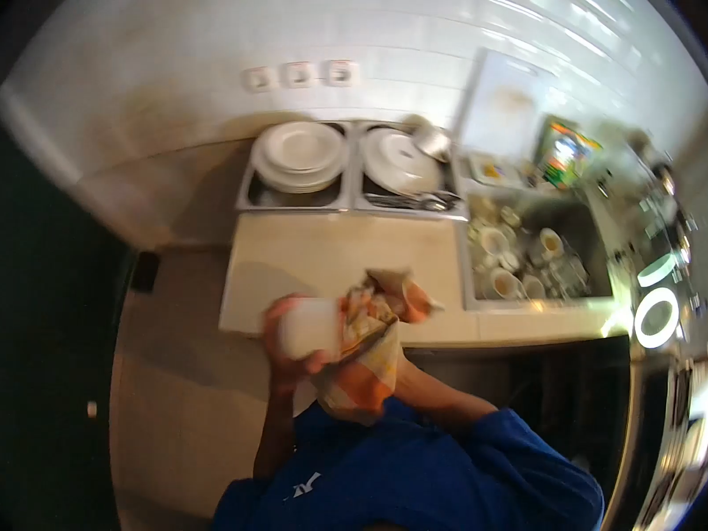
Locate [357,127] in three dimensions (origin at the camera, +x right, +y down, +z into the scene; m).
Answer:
(0.011, -0.382, 0.685)

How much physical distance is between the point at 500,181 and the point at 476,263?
0.25 metres

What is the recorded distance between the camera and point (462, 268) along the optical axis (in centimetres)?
57.5

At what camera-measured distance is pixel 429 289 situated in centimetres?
54.5

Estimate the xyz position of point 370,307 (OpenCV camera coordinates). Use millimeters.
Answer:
(21, 52, 332)

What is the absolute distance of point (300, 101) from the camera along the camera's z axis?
634mm

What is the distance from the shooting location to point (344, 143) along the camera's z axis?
650 millimetres

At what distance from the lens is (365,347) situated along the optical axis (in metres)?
0.31

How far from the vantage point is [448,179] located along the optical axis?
27.03 inches

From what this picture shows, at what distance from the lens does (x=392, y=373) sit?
0.31 m

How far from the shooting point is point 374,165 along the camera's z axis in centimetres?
61.9

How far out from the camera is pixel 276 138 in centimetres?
60.1

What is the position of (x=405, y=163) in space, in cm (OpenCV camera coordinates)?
(12.7, -25.0, 62.8)

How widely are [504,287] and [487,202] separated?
1.155 feet

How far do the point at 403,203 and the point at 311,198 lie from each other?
0.24m

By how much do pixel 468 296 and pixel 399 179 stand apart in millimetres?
311
